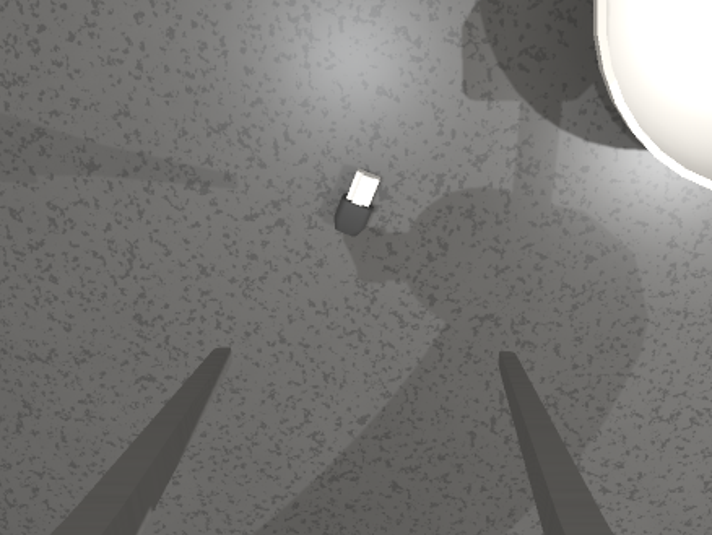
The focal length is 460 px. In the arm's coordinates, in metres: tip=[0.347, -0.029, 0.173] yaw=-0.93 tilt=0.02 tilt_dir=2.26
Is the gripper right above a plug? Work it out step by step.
Plug: at (356, 204)
Spot straight below the gripper: (390, 214)
Error right in the picture ≈ -0.016 m
Error up in the picture ≈ 0.008 m
Picture right, in the arm's axes = (cos(yaw), sin(yaw)) = (cos(-0.93), sin(-0.93)) = (0.598, -0.802)
Picture up, in the arm's axes = (-sin(yaw), cos(yaw)) = (0.802, 0.598)
Move = error right × picture right + error up × picture up = -0.016 × (0.598, -0.802) + 0.008 × (0.802, 0.598) = (-0.003, 0.018) m
Target = tip + move = (0.347, -0.029) + (-0.003, 0.018) = (0.344, -0.011) m
Length of the move = √((-0.003)² + 0.018²) = 0.018 m
Lined up (within 0.02 m)? 0.018 < 0.02, so yes
